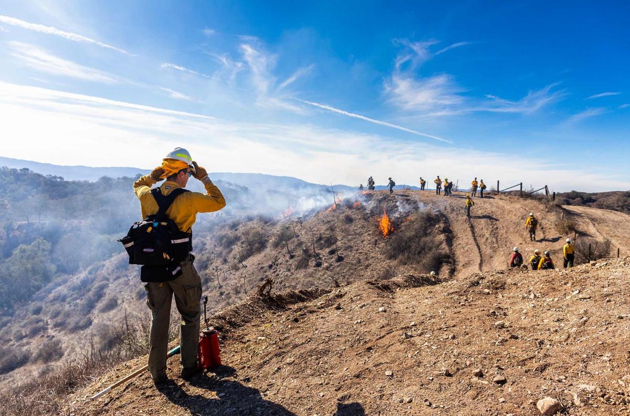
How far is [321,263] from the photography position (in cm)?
2364

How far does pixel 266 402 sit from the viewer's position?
9.66 feet

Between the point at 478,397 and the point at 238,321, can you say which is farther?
the point at 238,321

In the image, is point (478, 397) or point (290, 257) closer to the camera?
point (478, 397)

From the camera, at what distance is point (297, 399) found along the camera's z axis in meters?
2.92

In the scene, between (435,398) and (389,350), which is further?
(389,350)

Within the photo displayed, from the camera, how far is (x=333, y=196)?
37562mm

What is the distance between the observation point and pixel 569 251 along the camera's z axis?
1132cm

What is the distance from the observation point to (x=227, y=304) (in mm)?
21828

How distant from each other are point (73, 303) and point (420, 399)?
44.0 m

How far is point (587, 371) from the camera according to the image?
99.1 inches

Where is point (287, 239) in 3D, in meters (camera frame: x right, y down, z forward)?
(-2.50, 2.93, 28.95)

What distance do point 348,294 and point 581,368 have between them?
366 centimetres

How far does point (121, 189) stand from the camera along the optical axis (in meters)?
72.2

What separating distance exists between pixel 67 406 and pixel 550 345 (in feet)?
17.1

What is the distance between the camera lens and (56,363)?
22547 millimetres

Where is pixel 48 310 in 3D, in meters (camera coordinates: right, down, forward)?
(-30.10, 11.51, 35.34)

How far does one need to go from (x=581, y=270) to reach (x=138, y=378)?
22.4 feet

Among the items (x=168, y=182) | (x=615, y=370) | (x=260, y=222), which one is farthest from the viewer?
(x=260, y=222)

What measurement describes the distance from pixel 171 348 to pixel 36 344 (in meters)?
34.3

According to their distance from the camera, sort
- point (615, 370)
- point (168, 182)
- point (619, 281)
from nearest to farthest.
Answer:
point (615, 370) → point (168, 182) → point (619, 281)

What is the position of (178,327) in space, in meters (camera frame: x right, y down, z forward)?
(-3.20, 2.80, 7.34)

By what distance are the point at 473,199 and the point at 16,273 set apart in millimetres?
54496
